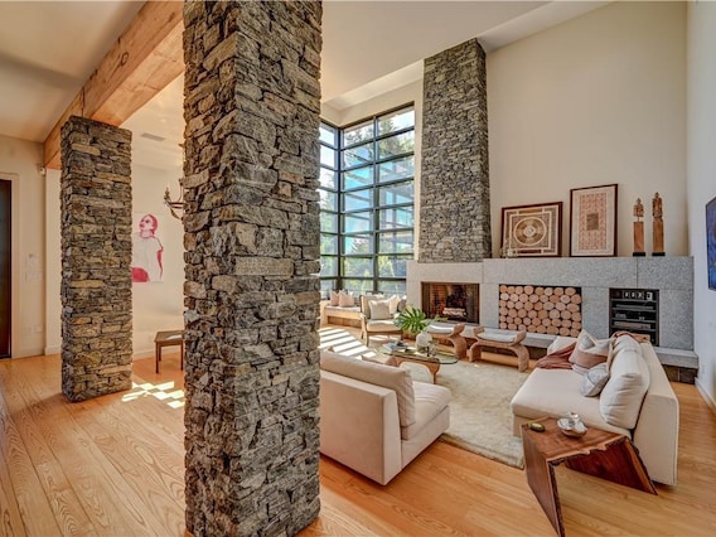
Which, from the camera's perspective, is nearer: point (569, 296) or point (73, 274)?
point (73, 274)

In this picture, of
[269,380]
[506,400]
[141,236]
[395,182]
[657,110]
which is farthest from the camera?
[395,182]

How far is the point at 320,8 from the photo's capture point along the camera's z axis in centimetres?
183

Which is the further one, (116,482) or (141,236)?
(141,236)

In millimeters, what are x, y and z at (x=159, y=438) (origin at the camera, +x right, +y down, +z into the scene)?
(-1616, 1381, 2756)

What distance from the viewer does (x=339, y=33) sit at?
236cm

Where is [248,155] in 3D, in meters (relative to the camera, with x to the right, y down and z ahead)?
(-0.48, -0.50, 1.49)

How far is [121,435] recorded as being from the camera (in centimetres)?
281

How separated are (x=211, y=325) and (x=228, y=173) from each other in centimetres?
70

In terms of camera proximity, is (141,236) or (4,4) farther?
(141,236)

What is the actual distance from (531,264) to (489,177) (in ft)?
5.96

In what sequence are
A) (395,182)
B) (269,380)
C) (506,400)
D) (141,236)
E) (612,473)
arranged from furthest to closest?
(395,182) → (141,236) → (506,400) → (612,473) → (269,380)

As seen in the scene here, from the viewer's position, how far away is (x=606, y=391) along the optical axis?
2288 millimetres

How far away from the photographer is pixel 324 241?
27.5 ft

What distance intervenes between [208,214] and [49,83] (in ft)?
10.8

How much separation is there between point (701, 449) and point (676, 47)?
5.09 m

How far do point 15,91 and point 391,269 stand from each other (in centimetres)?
636

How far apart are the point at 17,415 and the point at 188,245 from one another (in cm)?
311

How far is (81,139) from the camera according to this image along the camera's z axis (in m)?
3.51

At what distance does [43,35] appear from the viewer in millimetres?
2573

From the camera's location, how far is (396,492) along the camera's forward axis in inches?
81.6

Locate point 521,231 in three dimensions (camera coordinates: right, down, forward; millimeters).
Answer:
(2781, -634, 5608)

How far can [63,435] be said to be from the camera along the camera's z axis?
2.81 m
